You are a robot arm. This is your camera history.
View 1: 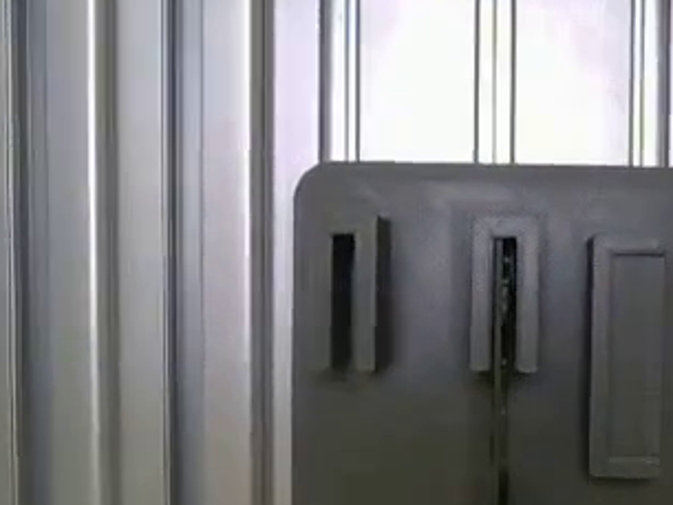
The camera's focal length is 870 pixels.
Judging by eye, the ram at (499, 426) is 21 centimeters from the camera.
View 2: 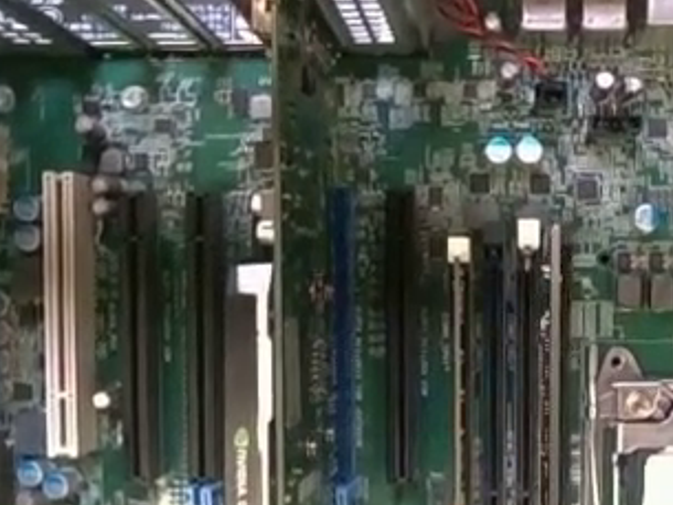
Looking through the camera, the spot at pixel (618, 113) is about 26 centimeters away.
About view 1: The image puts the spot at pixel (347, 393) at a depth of 22 centimeters.
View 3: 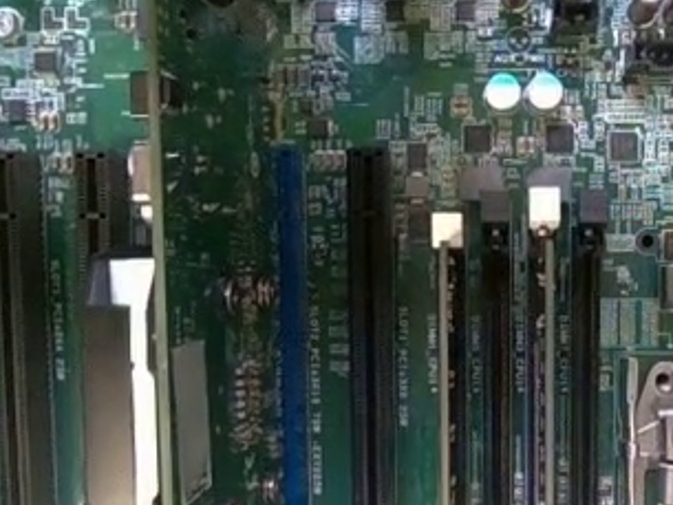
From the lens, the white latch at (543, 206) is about 18 centimeters away.
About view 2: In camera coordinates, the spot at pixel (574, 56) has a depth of 27 centimeters.
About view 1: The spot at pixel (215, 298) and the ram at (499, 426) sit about 8 centimeters from each other.
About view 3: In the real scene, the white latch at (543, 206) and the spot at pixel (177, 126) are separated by 8 centimeters, point to point.
